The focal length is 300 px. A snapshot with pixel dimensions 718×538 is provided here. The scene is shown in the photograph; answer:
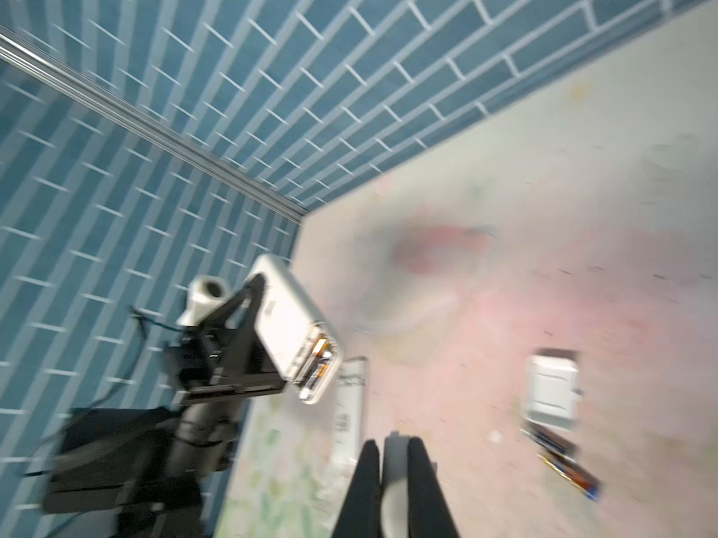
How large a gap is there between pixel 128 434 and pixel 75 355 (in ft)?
1.43

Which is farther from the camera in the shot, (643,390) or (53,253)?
(53,253)

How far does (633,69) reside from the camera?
0.30 m

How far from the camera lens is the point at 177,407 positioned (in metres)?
0.30

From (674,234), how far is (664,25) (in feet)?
0.75

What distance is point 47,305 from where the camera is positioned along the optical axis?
573mm

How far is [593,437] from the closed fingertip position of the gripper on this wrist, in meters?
0.23

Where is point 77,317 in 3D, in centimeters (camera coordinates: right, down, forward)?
(-49.6, 8.2, 59.4)

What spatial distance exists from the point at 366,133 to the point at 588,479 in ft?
1.84

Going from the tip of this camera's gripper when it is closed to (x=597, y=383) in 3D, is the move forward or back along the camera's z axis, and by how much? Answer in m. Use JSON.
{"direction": "forward", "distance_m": 0.137}

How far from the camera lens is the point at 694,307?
200 mm

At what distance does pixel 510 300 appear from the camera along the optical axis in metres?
0.31

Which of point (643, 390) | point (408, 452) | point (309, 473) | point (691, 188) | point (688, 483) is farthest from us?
point (309, 473)

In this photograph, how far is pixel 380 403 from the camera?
0.40 metres

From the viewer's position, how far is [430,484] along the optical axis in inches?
2.78

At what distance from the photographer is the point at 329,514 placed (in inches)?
15.86

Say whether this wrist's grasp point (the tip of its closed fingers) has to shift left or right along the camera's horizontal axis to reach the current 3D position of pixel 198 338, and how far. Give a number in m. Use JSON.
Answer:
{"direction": "left", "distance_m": 0.151}

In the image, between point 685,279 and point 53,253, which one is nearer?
point 685,279

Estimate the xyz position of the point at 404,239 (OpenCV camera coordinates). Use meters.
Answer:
(0.077, -0.043, 0.486)

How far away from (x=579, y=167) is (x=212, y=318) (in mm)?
397

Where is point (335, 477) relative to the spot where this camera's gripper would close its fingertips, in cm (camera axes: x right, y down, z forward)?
(-4.0, 21.8, 32.6)

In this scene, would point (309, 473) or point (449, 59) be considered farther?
point (309, 473)

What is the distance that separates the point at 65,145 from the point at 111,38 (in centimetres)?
21.1

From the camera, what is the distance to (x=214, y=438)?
0.955 ft

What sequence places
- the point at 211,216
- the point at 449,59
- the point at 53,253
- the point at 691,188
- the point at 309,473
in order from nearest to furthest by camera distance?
the point at 691,188 → the point at 449,59 → the point at 309,473 → the point at 53,253 → the point at 211,216

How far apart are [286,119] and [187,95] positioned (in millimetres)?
182

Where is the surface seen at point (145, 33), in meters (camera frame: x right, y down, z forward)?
(-0.323, -0.337, 0.519)
